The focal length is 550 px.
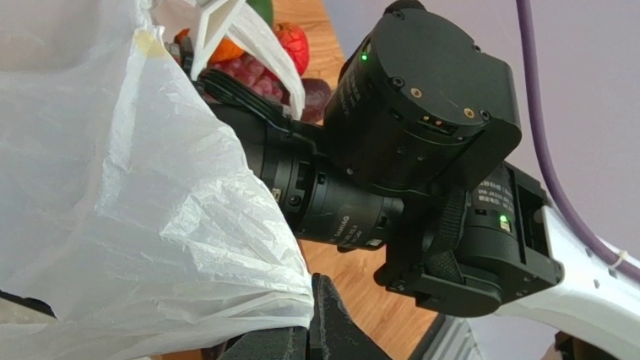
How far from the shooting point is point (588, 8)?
2.556ft

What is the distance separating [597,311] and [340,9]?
0.74m

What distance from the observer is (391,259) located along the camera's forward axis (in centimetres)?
27.3

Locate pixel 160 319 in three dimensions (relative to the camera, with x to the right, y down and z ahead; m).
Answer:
(-0.036, 0.031, 0.121)

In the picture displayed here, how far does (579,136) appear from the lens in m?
0.82

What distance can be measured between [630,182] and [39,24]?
815 millimetres

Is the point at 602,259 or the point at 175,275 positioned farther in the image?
the point at 602,259

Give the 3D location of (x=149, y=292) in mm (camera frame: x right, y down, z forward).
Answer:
(-39, 26, 122)

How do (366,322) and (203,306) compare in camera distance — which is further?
(366,322)

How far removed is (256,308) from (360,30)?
0.87 meters

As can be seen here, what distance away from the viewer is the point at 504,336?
954 millimetres

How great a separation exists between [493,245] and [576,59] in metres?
0.64

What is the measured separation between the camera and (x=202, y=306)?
4.67 inches

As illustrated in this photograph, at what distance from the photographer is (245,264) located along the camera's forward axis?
0.12 meters

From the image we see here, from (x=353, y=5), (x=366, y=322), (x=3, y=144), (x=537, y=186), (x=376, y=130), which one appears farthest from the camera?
(x=353, y=5)

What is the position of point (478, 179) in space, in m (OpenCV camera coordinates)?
(0.069, 0.000, 0.241)

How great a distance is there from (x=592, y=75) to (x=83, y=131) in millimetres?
798

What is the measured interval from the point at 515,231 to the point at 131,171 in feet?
0.67

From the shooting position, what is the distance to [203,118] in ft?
0.48

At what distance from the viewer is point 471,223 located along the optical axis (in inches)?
10.42

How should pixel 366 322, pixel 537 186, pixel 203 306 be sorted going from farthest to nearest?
pixel 366 322, pixel 537 186, pixel 203 306

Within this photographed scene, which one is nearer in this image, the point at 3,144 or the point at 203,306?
the point at 203,306

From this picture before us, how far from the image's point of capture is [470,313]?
281 mm
